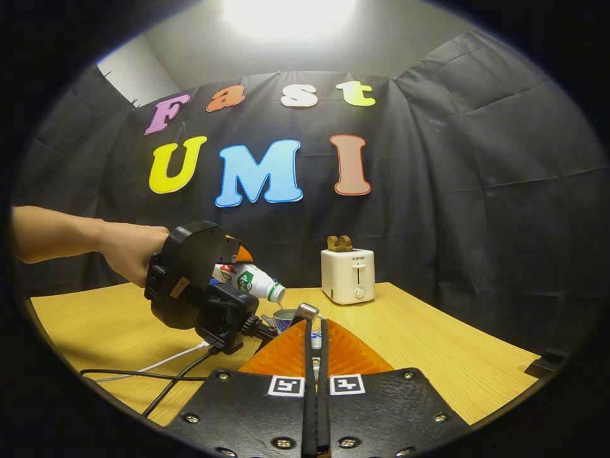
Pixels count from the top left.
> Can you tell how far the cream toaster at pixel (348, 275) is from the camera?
51.0cm
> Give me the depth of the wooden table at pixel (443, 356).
17.9cm
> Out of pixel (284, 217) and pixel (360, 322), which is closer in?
Pixel (360, 322)
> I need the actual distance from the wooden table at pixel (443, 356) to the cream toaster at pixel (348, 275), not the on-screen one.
34.8cm
